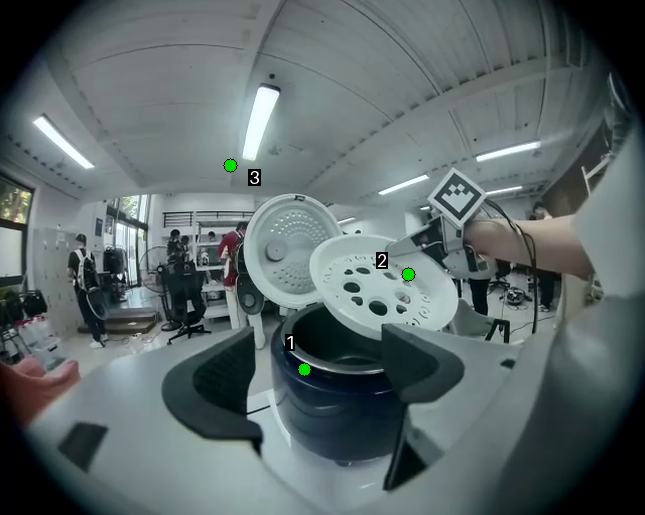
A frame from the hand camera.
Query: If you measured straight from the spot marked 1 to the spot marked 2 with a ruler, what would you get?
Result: 0.22 m
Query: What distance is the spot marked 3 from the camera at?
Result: 2.09 m
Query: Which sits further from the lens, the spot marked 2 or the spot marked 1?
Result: the spot marked 2
